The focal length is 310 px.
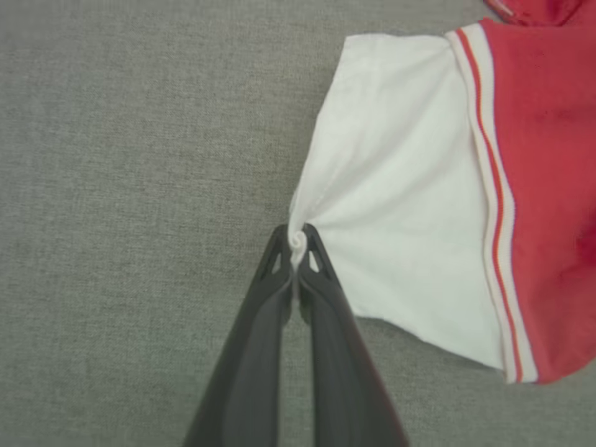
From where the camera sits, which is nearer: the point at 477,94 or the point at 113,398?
the point at 113,398

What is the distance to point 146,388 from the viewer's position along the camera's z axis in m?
0.134

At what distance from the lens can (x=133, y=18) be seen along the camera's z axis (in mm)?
161

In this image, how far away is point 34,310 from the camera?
5.22 inches

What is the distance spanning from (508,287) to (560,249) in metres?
0.038

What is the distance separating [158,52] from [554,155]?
0.723 feet

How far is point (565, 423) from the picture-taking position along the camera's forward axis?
0.151m

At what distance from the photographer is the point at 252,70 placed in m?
0.160

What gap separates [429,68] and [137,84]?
15.1 cm

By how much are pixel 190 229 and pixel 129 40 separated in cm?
11.4

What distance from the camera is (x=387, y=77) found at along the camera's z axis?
145 millimetres

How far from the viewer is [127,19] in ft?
0.527

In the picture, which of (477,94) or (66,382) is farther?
(477,94)

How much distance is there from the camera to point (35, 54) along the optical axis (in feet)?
0.500

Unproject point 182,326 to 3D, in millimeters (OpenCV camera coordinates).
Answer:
(-53, 47, 138)

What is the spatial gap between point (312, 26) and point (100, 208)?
0.151 m

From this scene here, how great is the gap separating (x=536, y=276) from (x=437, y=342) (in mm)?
63

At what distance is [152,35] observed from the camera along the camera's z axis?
159mm

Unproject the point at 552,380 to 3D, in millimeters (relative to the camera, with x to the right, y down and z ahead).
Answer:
(122, 75, 147)

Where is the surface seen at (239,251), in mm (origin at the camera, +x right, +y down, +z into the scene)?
(-28, 13, 144)
